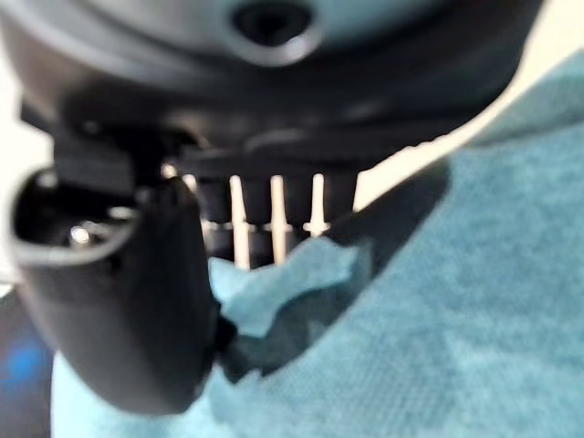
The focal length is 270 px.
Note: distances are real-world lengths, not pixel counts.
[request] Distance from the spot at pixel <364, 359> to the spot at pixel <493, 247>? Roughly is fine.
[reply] Roughly 6 centimetres.
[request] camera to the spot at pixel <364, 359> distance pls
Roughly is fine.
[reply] Roughly 11 centimetres.
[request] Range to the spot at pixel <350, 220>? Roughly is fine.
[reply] Roughly 9 centimetres.
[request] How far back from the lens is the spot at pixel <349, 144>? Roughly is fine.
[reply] Roughly 7 centimetres.
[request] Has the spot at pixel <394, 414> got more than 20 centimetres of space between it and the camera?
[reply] Nope.
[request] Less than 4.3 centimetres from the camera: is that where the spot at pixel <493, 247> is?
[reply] Nope.
